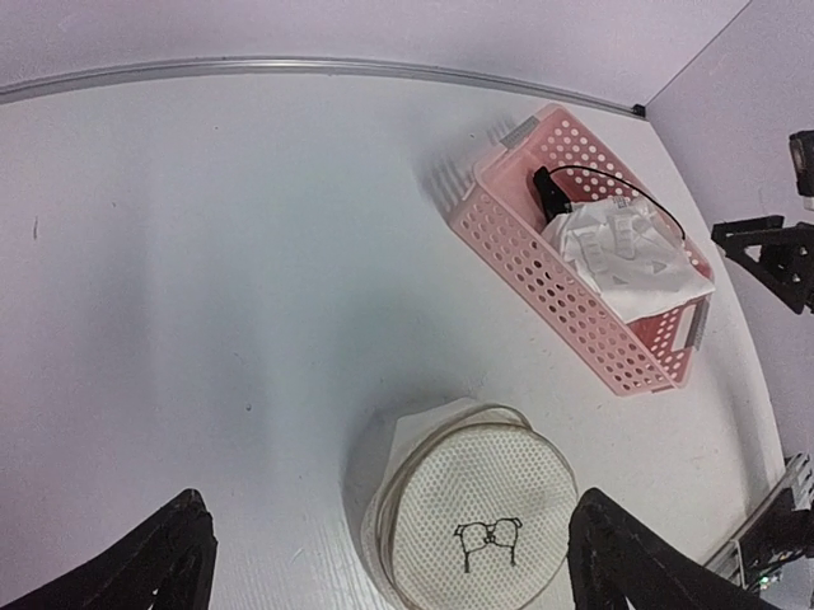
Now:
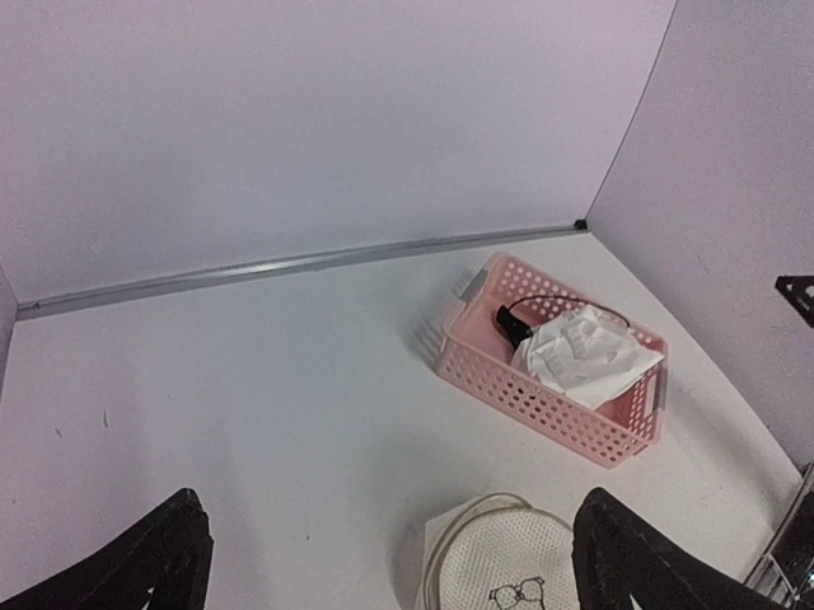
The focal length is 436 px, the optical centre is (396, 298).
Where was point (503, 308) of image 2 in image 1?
[543, 169]
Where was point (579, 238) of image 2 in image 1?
[636, 124]
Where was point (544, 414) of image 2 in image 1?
[568, 312]
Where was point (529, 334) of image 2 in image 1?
[568, 210]
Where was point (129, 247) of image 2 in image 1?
[105, 25]
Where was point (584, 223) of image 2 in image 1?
[643, 110]
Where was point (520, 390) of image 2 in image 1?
[548, 274]
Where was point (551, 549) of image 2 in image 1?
[539, 486]
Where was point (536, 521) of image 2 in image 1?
[531, 448]
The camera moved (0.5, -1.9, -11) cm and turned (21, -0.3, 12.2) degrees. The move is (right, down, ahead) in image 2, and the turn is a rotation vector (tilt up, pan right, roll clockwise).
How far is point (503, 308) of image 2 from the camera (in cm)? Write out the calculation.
Same point in image 1: (543, 169)
Lens distortion: too large to triangulate
Depth by eye ≈ 62.6 cm
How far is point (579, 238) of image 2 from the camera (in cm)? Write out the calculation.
Same point in image 1: (636, 124)
Lens distortion: too large to triangulate
Depth by eye ≈ 88.0 cm
